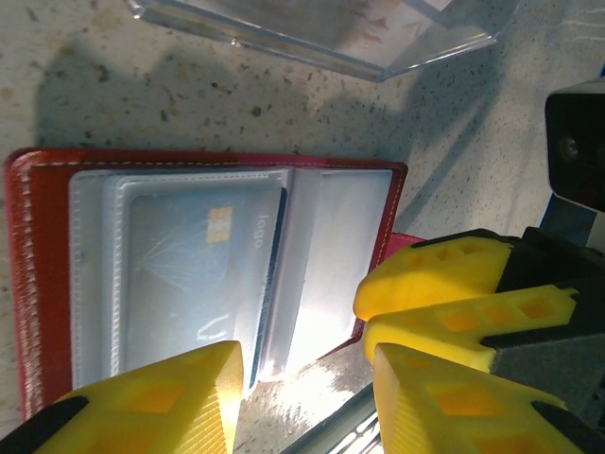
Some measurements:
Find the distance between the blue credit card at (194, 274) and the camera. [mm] That's 107 millimetres.
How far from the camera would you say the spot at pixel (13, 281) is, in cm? The depth is 8.1 centimetres.
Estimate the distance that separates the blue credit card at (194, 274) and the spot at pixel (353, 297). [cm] Straight line: 10.2 centimetres.
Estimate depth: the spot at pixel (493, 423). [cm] Around 5.6 centimetres.
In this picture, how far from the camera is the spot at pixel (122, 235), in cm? 8.7 centimetres or so.
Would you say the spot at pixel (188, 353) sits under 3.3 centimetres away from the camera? nope
